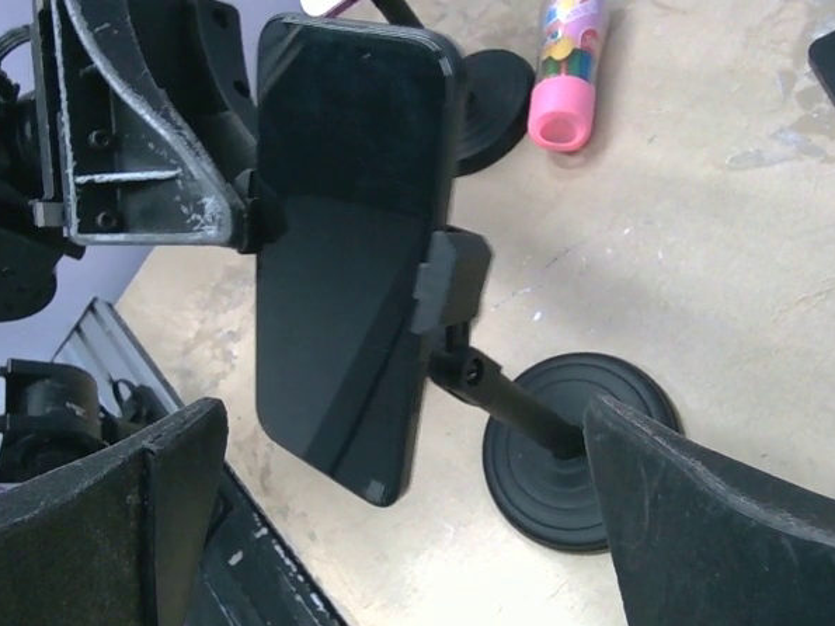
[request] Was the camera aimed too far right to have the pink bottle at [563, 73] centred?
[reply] No.
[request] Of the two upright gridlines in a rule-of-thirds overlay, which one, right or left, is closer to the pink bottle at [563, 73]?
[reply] Right.
